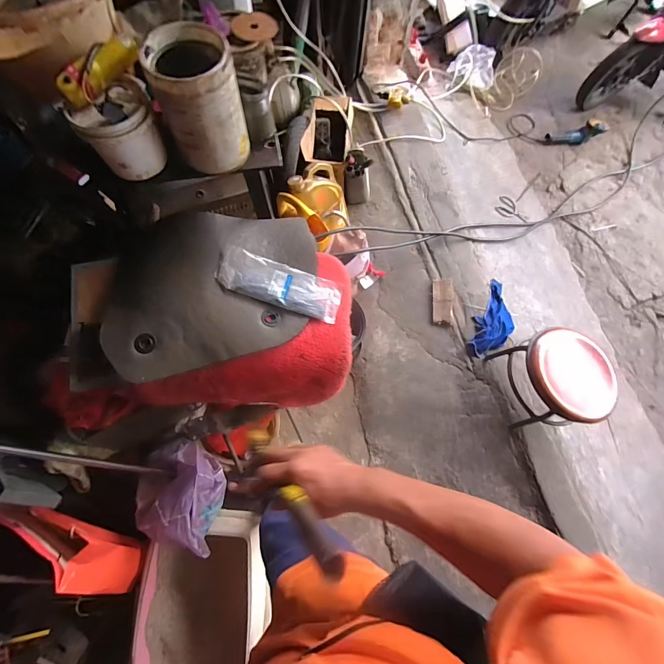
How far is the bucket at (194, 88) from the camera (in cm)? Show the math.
Opposite edges: (172, 22), (227, 172)
Actual size across the view ≈ 27.4 cm
Size in the image = √((227 - 172)² + (172 - 22)²) = 160 px
Focal length ≈ 350 px
Distance = focal length × actual size / size in the image = 350 × 27.4 / 160 = 59.9 cm
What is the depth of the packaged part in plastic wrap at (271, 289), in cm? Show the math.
Opposite edges: (220, 264), (339, 306)
Actual size across the view ≈ 27.6 cm
Size in the image = √((339 - 220)² + (306 - 264)²) = 126 px
Distance = focal length × actual size / size in the image = 350 × 27.6 / 126 = 76.7 cm
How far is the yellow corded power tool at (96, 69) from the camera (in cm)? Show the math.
Opposite edges: (63, 98), (135, 41)
Actual size across the view ≈ 14.3 cm
Size in the image = √((135 - 63)² + (98 - 41)²) = 92 px
Distance = focal length × actual size / size in the image = 350 × 14.3 / 92 = 54.4 cm
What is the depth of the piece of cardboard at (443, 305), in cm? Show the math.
Opposite edges: (443, 279), (443, 325)
Actual size across the view ≈ 17.4 cm
Size in the image = 325 - 279 = 46 px
Distance = focal length × actual size / size in the image = 350 × 17.4 / 46 = 132.4 cm
